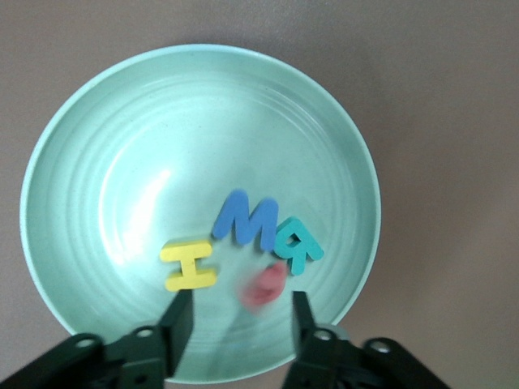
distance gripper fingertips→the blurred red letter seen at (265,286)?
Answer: The separation between the fingertips and the blurred red letter seen at (265,286) measures 47 mm.
